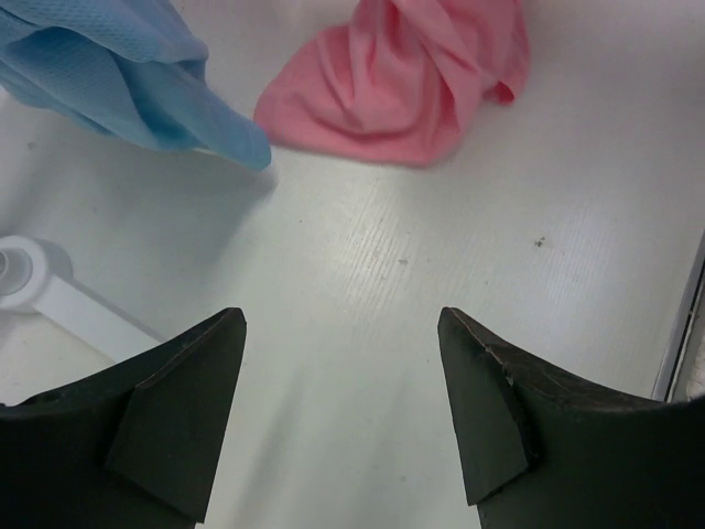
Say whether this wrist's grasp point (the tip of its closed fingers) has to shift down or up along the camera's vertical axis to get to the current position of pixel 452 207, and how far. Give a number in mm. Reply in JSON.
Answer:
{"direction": "up", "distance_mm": 66}

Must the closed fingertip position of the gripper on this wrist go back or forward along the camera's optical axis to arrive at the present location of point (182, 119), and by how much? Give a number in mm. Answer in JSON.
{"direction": "forward", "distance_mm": 82}

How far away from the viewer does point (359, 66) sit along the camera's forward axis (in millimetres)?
315

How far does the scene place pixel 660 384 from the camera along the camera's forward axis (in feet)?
1.034

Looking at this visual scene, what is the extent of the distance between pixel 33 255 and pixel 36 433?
32.8cm

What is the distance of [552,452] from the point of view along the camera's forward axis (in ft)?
0.208

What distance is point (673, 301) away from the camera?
326mm

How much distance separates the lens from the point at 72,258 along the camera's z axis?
13.29 inches

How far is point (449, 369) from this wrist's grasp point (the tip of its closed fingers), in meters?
0.041

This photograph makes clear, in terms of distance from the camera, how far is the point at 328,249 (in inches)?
13.22

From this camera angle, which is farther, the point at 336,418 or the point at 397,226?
the point at 397,226

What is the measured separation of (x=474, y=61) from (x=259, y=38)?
0.187m

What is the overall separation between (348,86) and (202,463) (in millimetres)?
291

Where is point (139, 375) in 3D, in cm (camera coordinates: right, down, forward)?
(-4.4, 2.1, 8.7)

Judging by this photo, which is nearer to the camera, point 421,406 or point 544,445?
point 544,445

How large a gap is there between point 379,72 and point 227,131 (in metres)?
0.124

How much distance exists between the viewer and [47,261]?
12.48 inches

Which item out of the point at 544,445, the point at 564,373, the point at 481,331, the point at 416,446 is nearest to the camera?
the point at 544,445

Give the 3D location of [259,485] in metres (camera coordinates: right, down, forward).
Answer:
(-0.069, 0.154, 0.307)

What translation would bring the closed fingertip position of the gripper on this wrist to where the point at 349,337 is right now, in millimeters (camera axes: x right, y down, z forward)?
(2, 34, 174)

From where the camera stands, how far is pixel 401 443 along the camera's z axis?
0.310 meters

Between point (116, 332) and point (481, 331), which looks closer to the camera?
point (481, 331)

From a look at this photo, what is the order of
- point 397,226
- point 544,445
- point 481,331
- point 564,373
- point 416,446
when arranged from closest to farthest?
point 544,445 → point 564,373 → point 481,331 → point 416,446 → point 397,226

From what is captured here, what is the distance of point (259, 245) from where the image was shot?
337mm

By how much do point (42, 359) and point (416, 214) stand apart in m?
0.308

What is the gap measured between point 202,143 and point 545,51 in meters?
0.296

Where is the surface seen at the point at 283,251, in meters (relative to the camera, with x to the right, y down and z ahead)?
(-0.056, -0.015, 0.336)
